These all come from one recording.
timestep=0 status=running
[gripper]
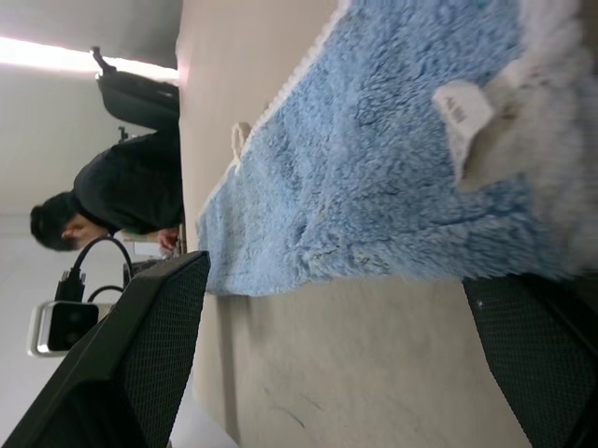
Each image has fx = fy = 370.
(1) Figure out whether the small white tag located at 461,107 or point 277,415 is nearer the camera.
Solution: The small white tag located at 461,107.
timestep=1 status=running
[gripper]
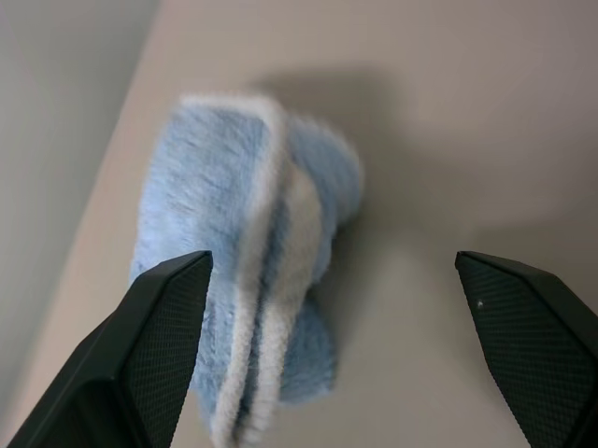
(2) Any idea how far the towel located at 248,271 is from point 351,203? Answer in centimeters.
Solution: 4.9 centimeters.
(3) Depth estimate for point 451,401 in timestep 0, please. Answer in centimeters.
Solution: 10.2 centimeters.
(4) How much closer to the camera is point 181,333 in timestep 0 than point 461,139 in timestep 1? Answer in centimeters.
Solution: 2.8 centimeters.
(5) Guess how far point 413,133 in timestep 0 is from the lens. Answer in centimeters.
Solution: 8.2 centimeters.
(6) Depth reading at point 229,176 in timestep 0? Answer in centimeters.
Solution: 26.4 centimeters.
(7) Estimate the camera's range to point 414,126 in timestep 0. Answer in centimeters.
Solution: 8.3 centimeters.
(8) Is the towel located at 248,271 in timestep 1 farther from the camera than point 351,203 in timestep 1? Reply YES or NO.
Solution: NO.
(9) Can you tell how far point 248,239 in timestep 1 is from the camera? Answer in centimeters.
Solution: 9.7 centimeters.
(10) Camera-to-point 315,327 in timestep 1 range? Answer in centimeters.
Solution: 12.9 centimeters.
